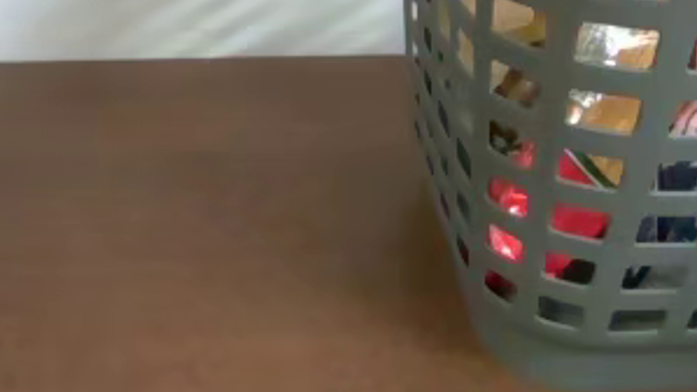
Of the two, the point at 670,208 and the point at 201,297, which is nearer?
the point at 670,208

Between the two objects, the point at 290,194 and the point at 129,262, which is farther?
the point at 290,194

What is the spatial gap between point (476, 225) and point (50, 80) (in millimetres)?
393

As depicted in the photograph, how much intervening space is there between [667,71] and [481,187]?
9.1cm

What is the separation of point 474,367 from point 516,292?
5.2cm

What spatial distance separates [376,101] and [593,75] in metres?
0.334

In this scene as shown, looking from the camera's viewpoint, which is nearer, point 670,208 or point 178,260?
point 670,208

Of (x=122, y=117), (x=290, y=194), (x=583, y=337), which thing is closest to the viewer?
(x=583, y=337)

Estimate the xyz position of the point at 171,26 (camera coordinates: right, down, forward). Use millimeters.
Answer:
(-142, -135, 594)

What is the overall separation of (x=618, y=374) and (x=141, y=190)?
278mm

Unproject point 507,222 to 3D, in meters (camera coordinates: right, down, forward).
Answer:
(0.059, 0.010, 0.288)

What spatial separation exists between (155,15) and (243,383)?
14.12 inches

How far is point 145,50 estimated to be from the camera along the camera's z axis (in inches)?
23.68

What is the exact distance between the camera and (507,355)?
33.7 centimetres

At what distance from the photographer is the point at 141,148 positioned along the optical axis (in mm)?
488

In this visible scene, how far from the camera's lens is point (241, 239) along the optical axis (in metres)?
0.412

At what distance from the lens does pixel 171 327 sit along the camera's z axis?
0.353 metres

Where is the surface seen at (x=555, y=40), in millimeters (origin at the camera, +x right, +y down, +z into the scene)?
(63, -47, 230)

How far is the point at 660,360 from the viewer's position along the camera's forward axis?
1.025ft

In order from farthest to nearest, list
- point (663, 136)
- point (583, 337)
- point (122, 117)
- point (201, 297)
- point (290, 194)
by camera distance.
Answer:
point (122, 117) → point (290, 194) → point (201, 297) → point (583, 337) → point (663, 136)

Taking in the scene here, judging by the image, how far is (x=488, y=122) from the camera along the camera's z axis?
277mm

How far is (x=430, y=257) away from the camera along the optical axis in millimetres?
405

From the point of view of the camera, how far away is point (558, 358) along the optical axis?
1.040 ft
